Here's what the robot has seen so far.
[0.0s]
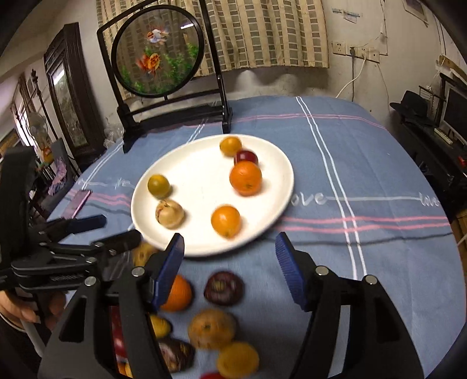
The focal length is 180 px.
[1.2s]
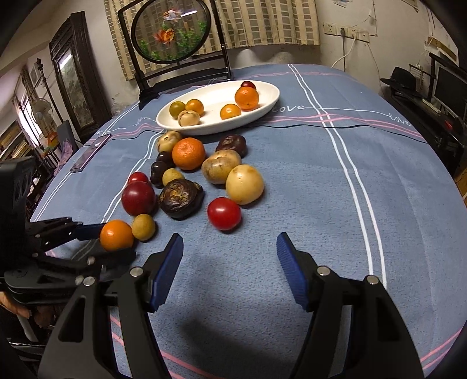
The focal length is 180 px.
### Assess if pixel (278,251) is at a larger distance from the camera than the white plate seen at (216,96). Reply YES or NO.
NO

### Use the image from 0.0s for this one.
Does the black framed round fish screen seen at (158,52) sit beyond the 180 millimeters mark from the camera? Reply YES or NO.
YES

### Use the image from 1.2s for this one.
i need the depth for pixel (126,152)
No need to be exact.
about 319 millimeters

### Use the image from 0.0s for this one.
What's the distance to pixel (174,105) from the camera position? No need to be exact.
about 1106 millimeters

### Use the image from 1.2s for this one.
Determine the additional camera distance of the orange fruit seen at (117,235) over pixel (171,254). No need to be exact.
about 49 millimeters

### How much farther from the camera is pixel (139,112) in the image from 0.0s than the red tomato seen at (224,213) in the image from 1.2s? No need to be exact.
335 millimeters

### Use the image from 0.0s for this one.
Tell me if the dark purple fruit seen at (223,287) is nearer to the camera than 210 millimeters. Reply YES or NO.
YES

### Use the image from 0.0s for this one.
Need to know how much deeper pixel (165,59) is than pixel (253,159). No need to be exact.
about 98 millimeters

